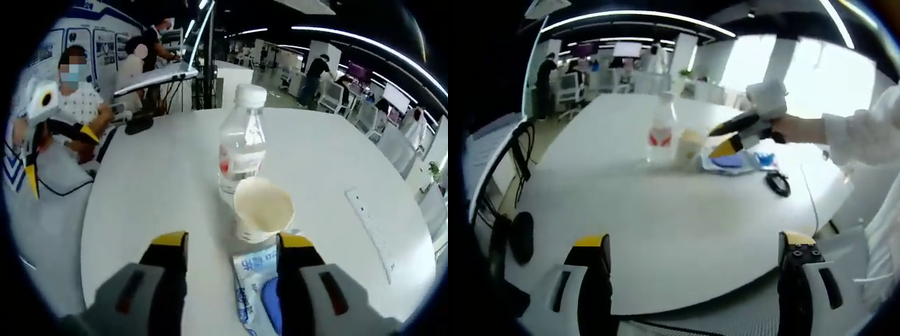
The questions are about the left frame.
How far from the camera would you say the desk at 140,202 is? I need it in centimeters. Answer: Around 22.2 centimeters.
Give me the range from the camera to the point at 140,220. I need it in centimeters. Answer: 20.0 centimeters.
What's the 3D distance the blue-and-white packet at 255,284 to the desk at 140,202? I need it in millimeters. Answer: About 225 millimeters, straight-line.
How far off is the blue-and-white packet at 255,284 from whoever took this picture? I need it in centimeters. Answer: It's roughly 14.5 centimeters from the lens.
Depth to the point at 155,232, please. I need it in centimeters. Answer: Approximately 19.1 centimeters.
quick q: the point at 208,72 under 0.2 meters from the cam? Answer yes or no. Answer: No
